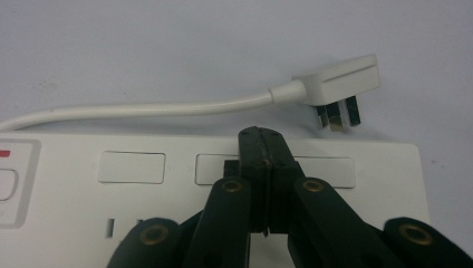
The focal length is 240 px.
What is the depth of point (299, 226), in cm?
6.9
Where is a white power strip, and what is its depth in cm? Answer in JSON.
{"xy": [110, 181], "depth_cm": 10.9}
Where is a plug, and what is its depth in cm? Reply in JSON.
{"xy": [340, 80], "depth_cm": 11.3}
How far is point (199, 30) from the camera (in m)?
0.156
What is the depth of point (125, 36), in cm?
15.4
